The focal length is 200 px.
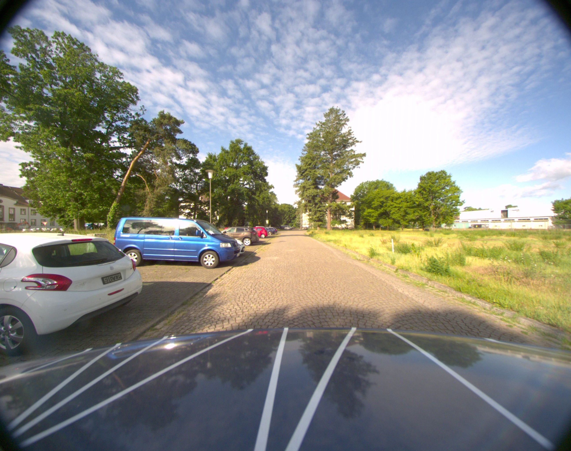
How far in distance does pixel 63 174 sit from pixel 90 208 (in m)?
5.30

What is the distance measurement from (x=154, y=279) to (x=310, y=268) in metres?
5.39

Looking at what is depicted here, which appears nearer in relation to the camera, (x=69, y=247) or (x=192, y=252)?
(x=69, y=247)

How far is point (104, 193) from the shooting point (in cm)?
2924

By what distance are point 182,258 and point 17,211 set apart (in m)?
111

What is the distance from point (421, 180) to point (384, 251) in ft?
117

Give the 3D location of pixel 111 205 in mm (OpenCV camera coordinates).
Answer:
(-26510, -3366, 30291)

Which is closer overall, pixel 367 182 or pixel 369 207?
pixel 369 207

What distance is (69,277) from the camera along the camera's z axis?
2.78 metres

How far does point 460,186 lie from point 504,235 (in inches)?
514

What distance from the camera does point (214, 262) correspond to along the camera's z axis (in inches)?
302

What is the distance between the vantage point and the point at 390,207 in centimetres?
4851

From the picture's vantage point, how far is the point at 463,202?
116 feet

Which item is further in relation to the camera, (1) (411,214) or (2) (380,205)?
(2) (380,205)

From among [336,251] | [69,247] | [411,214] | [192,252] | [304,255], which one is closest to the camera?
[69,247]

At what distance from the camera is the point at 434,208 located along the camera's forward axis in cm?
3756

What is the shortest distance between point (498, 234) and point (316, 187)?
106ft

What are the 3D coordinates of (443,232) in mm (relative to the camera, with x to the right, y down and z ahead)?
(22938, 717, 29250)

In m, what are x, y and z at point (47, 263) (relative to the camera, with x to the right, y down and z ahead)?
(-3.25, 0.49, 2.73)

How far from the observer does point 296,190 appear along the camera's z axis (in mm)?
53593

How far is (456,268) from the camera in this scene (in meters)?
6.69

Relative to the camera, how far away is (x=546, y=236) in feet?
58.9

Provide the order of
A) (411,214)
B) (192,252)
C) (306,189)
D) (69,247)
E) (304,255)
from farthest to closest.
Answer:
(306,189)
(411,214)
(304,255)
(192,252)
(69,247)
